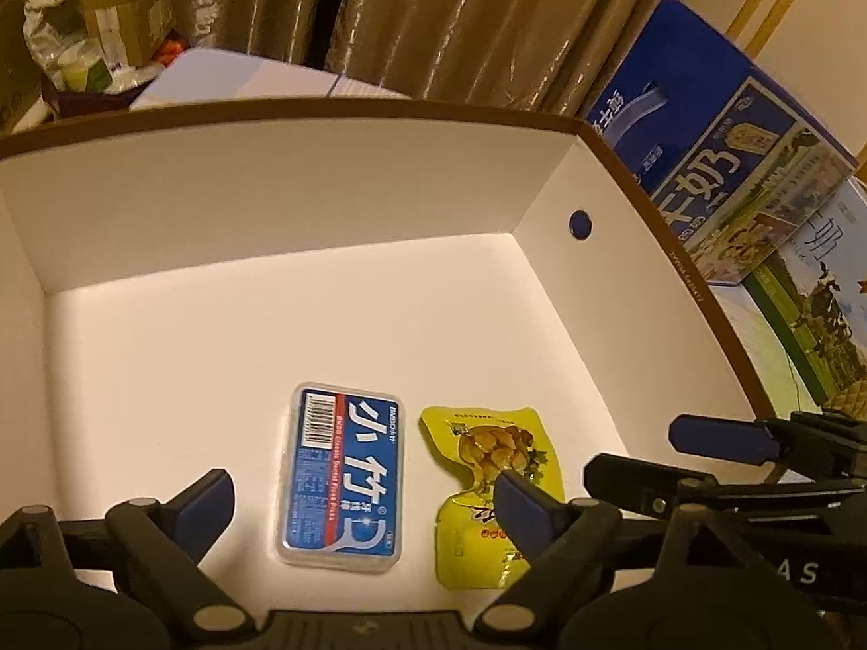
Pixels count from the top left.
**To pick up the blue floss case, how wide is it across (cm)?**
5.1

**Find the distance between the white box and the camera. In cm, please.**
28.0

